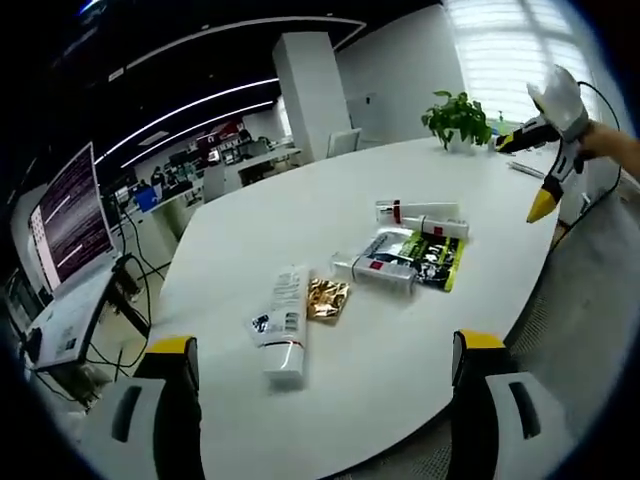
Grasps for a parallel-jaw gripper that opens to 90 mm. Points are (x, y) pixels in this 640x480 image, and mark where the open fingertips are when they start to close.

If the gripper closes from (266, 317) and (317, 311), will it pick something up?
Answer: Yes

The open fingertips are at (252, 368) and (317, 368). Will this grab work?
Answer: No

